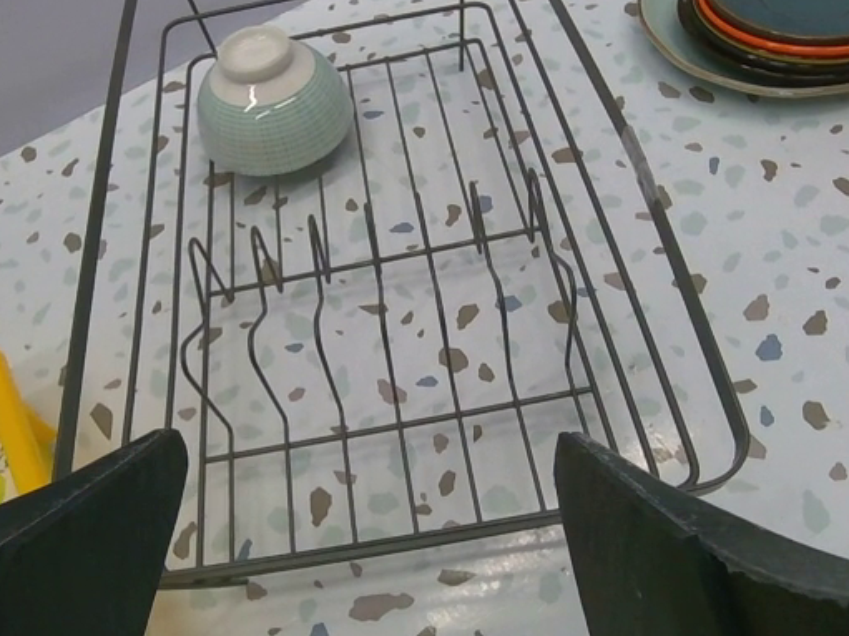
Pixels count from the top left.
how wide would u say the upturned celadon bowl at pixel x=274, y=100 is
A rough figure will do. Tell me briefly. About 100 millimeters, judging by the image.
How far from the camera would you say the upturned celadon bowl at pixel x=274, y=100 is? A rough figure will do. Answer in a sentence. The depth is 412 millimeters.
